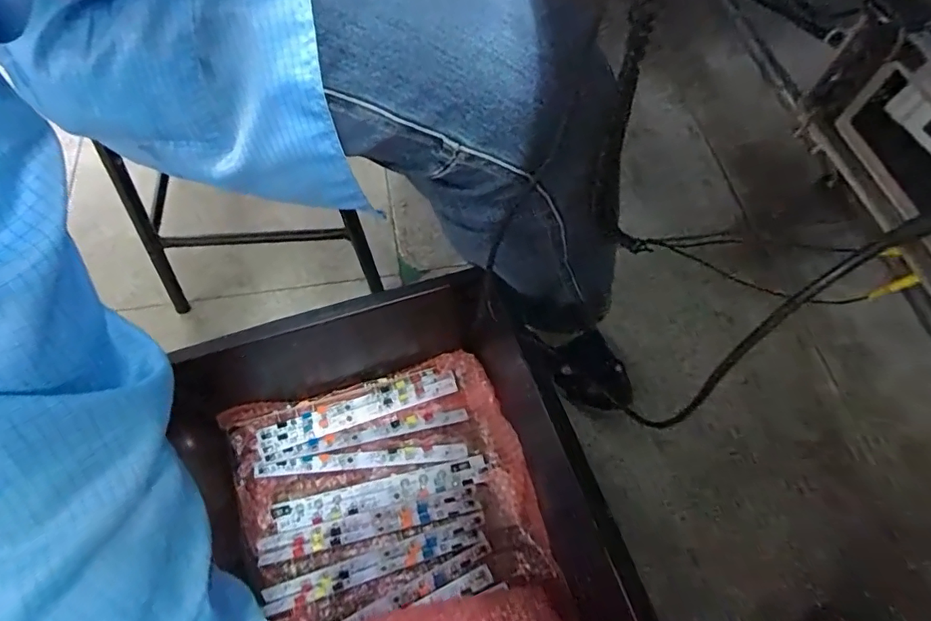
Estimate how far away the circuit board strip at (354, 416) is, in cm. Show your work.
Opposite edges: (254, 446), (453, 375)
Physical size: about 29.9 cm
Size in the image = sqrt((453 - 254)^2 + (446 - 375)^2) = 211 px
Focal length: about 510 px
Depth = focal length * physical size / size in the image = 510 * 29.9 / 211 = 72.3 cm
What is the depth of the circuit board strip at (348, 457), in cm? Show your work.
Opposite edges: (253, 470), (468, 451)
Physical size: about 29.4 cm
Size in the image = sqrt((468 - 253)^2 + (470 - 451)^2) = 216 px
Depth = focal length * physical size / size in the image = 510 * 29.4 / 216 = 69.4 cm
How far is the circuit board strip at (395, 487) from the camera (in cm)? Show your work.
Opposite edges: (270, 521), (486, 466)
Physical size: about 29.5 cm
Size in the image = sqrt((486 - 270)^2 + (521 - 466)^2) = 223 px
Depth = focal length * physical size / size in the image = 510 * 29.5 / 223 = 67.5 cm
